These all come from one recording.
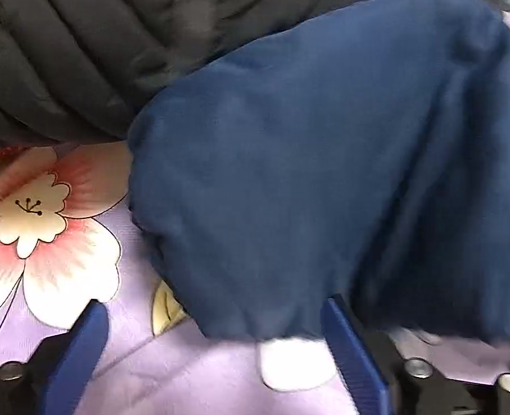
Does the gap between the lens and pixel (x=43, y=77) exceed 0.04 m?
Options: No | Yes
Yes
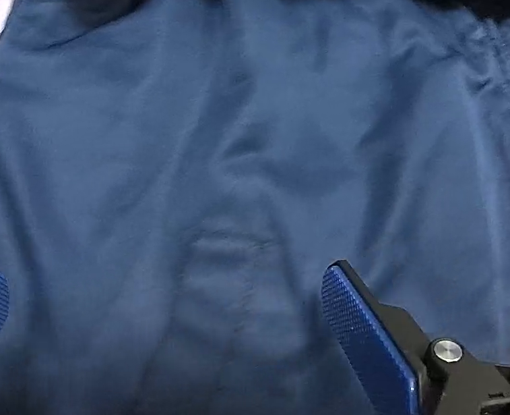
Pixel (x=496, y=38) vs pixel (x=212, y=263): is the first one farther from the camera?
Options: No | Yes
Yes
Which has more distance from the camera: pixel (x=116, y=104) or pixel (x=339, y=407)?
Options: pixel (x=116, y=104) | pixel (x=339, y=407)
pixel (x=116, y=104)
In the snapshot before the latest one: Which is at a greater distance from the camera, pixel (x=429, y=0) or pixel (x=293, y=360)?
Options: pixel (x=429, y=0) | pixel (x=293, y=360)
pixel (x=293, y=360)
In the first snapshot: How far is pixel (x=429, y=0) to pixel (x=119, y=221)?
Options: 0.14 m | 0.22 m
0.22 m
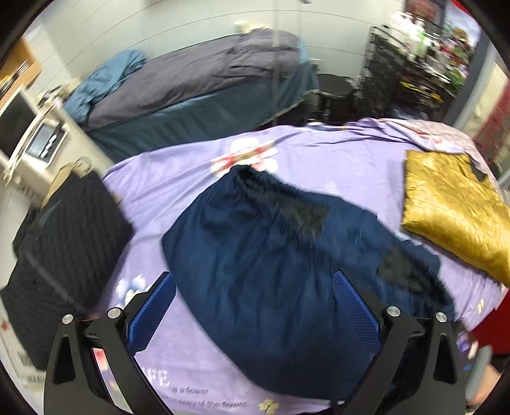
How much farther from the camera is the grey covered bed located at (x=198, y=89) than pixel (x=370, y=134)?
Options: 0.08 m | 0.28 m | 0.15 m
0.28 m
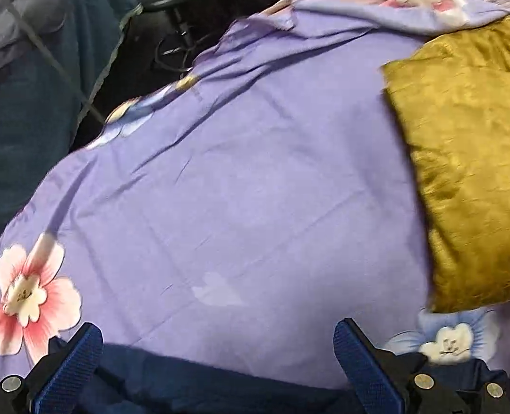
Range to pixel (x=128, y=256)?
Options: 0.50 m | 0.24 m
0.24 m
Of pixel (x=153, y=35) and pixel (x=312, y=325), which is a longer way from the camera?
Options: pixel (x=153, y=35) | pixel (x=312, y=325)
pixel (x=153, y=35)
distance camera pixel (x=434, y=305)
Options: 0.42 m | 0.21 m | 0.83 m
0.21 m
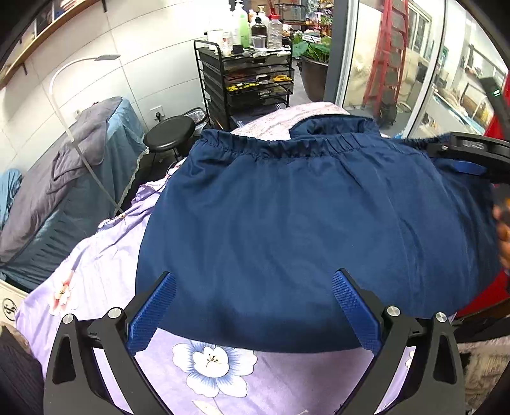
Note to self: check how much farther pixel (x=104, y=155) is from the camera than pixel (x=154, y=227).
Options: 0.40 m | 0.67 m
0.40 m
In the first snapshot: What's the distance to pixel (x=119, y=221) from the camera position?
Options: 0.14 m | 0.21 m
0.21 m
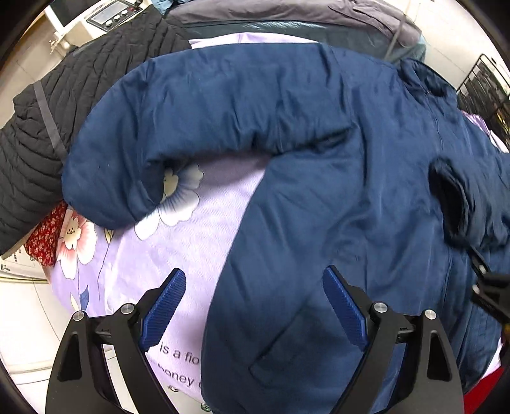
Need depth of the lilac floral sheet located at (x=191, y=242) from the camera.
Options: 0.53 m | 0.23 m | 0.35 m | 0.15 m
0.23 m
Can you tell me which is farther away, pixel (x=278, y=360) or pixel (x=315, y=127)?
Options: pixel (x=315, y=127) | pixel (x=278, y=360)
pixel (x=315, y=127)
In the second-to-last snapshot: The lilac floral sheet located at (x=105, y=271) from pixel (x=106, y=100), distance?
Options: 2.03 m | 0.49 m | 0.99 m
0.99 m
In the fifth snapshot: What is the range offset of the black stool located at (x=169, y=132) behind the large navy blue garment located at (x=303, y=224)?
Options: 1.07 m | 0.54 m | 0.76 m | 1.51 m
0.76 m
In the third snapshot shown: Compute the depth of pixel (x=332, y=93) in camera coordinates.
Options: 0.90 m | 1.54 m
0.90 m
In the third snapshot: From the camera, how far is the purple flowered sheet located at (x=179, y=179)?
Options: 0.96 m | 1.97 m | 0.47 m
0.47 m
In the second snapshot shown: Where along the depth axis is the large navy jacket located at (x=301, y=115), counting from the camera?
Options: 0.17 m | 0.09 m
0.17 m
